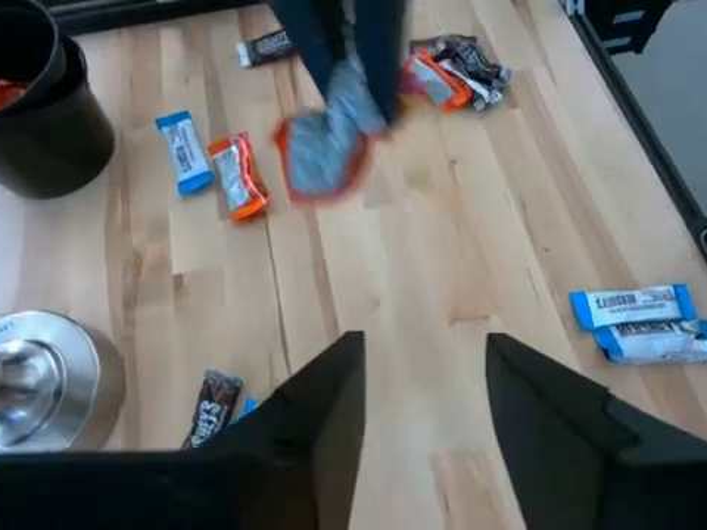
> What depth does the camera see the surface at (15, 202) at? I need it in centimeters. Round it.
46 cm.
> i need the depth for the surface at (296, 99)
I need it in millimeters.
493 mm.
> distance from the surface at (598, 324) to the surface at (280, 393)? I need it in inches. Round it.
14 in.
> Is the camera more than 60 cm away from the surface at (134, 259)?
No.
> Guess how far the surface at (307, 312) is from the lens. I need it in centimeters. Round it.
40 cm.
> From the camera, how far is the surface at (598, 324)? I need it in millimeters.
363 mm.
